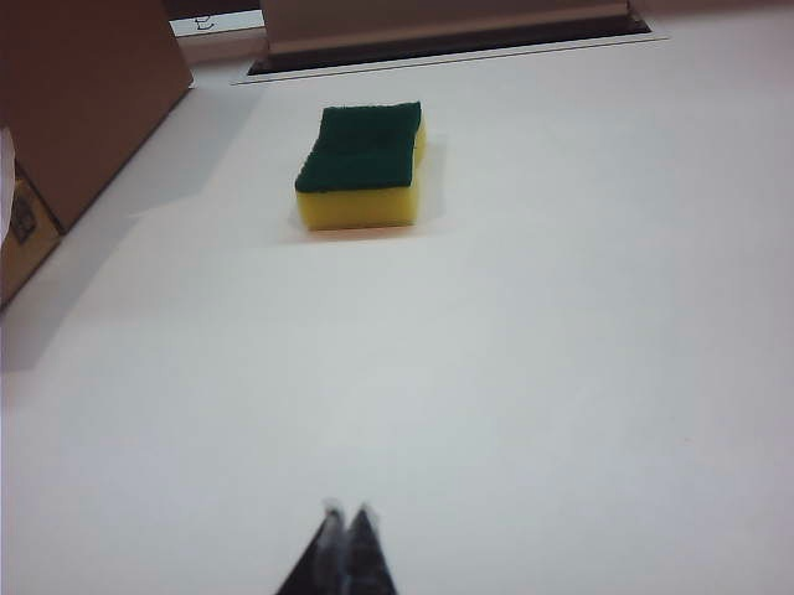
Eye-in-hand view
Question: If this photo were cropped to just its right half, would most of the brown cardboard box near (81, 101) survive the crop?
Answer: no

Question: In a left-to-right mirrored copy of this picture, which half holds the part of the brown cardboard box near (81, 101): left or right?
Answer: right

